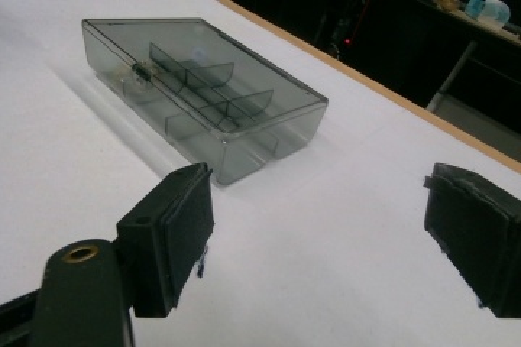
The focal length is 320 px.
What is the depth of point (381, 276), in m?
0.21
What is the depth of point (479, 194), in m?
0.08
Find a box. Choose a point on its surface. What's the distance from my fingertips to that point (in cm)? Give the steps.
Where the fingertips would meet: pixel (319, 197), depth ≈ 11.2 cm
Box: pixel (230, 109), depth ≈ 27.4 cm
Ahead = object depth − fingertip depth = 27.4 − 11.2 = 16.2 cm
Right of the fingertips ≈ -6.4 cm
Down from the fingertips ≈ -6.5 cm
Straight-line distance = √(ahead² + right² + down²) = √(16.2² + (-6.4)² + (-6.5)²) = 18.6 cm
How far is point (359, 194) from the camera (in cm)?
27.2
